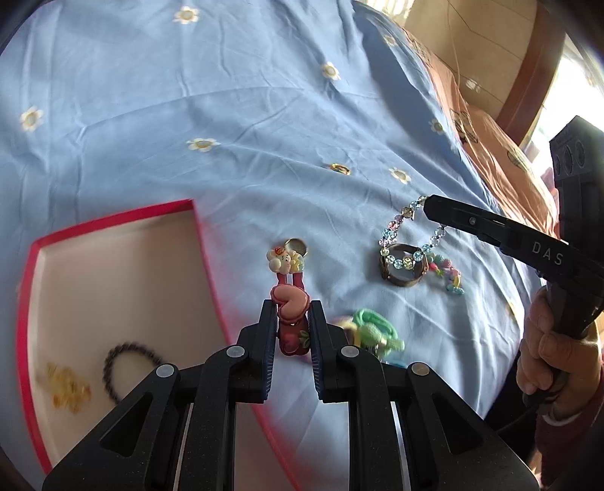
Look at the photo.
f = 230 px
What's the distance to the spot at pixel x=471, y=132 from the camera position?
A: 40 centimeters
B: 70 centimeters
B
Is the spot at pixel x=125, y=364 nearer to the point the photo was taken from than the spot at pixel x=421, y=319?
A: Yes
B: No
A
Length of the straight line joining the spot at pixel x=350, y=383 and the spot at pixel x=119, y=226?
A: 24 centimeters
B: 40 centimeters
A
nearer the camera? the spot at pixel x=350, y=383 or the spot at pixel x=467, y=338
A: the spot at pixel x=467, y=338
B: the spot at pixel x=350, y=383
B
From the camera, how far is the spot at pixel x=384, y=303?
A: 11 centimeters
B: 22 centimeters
B
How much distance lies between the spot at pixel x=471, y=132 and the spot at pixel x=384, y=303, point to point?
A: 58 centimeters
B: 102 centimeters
B
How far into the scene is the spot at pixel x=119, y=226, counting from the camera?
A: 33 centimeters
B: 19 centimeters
B
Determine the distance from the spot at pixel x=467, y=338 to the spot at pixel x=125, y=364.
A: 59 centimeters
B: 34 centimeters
B
